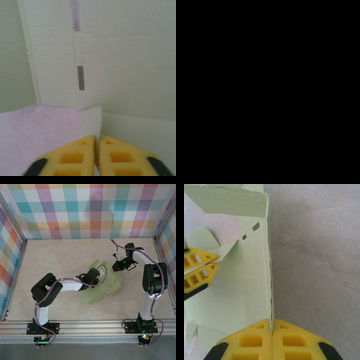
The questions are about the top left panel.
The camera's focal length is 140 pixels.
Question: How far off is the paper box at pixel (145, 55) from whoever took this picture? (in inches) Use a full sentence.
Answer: Seen from the camera, the paper box at pixel (145, 55) lies at a depth of 4.0 in.

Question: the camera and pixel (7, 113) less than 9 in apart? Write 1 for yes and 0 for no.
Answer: 1

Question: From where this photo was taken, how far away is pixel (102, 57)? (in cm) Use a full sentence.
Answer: Pixel (102, 57) sits 11.3 cm from the camera.

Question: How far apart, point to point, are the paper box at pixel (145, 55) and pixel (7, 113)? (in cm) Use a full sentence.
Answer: Pixel (7, 113) lies at a distance from the paper box at pixel (145, 55) of about 14.4 cm.

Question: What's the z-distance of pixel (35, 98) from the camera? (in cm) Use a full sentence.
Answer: The camera is separated from pixel (35, 98) by 14.5 cm.

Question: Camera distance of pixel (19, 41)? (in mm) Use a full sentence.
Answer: The distance from the camera to pixel (19, 41) is 134 mm.

